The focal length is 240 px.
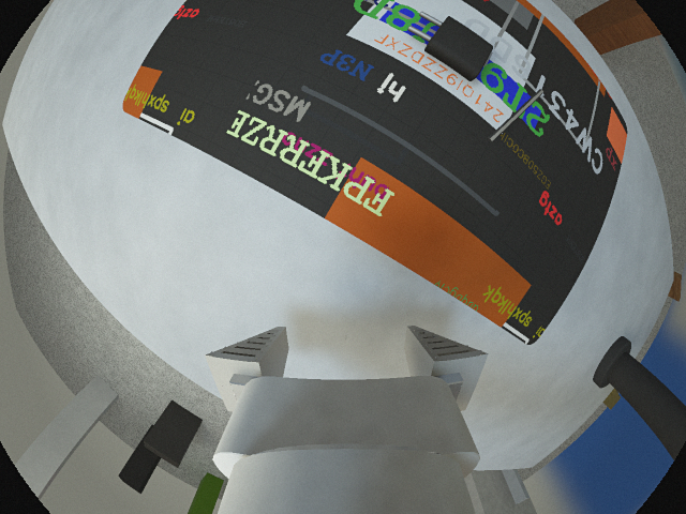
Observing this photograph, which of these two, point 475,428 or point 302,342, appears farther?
point 475,428

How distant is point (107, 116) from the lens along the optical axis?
12.0 cm

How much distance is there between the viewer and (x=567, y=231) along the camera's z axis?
0.465 ft

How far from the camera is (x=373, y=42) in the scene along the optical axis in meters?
0.112

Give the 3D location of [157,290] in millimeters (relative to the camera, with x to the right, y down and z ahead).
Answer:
(-160, 29, 164)

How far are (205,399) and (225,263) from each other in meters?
1.554

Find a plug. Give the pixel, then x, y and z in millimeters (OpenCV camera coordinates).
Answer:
(456, 46), at (70, -130, 98)

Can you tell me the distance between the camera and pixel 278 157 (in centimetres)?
13.5

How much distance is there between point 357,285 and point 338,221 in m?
0.044

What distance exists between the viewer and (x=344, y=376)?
180mm

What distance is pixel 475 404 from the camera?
0.193 metres

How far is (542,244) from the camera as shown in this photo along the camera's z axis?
14.6cm

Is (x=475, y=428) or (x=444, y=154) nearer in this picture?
(x=444, y=154)

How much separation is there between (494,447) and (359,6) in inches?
20.21

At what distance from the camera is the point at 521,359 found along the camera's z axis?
0.177 m

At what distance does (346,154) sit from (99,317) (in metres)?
2.007

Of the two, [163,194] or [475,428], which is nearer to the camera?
[163,194]

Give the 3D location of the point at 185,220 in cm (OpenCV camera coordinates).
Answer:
(-11.3, -2.7, 14.7)
